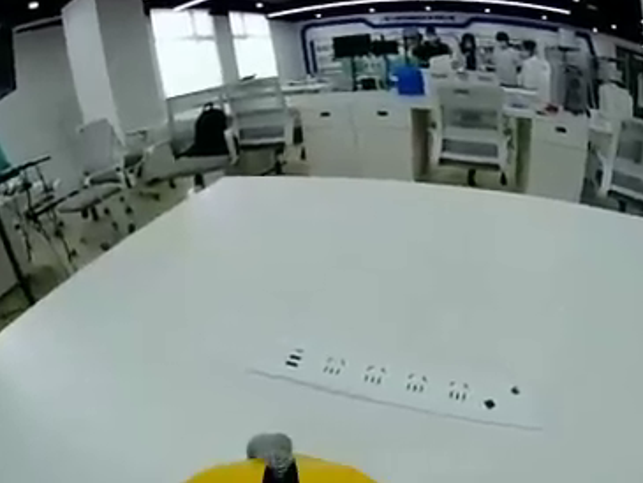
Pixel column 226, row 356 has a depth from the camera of 15.1 in.
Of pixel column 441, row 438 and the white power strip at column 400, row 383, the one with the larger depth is the white power strip at column 400, row 383.
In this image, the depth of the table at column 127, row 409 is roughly 12.4 in.
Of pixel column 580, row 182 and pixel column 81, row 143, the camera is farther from pixel column 81, row 143.
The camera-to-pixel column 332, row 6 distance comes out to 240.6 in.
